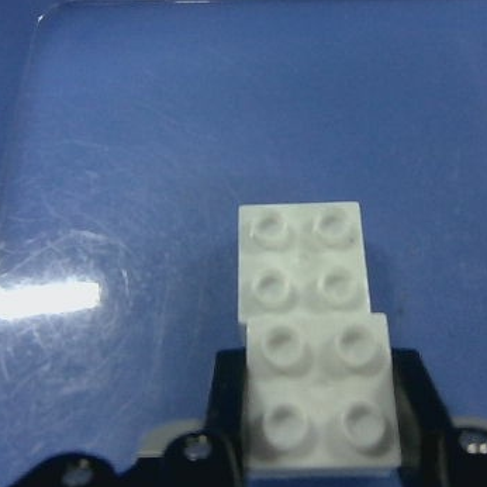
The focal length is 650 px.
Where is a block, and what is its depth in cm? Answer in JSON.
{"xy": [301, 261], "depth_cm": 16.3}
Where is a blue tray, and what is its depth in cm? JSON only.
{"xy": [473, 62], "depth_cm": 22.4}
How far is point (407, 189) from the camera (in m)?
0.20
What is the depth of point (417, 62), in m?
0.23
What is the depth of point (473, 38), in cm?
23.0
